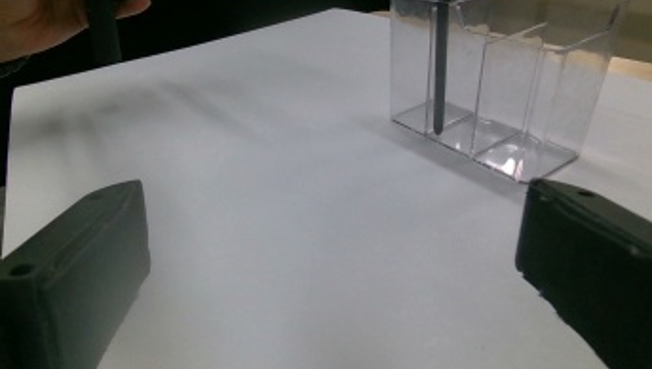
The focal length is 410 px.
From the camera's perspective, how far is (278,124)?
352 mm

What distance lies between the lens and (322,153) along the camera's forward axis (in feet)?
1.017

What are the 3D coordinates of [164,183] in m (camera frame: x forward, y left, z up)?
(0.292, 0.117, 0.001)

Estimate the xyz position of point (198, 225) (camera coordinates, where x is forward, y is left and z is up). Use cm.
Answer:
(25.1, 7.9, -2.5)

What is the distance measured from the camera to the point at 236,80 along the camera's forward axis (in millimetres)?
446

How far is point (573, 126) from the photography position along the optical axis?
256mm

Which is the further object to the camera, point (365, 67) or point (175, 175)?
point (365, 67)

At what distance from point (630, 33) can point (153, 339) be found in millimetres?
1553

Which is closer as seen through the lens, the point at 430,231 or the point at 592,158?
the point at 430,231

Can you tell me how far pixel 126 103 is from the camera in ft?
1.369

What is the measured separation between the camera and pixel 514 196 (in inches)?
9.95

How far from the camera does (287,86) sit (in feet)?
1.381

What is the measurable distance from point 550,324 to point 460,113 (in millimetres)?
143

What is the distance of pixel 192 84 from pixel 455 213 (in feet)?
1.069

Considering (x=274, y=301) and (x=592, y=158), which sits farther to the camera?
(x=592, y=158)

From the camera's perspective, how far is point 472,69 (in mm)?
255

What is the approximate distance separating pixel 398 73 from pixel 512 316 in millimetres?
191

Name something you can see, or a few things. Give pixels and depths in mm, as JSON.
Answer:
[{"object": "box", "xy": [508, 77], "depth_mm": 238}]
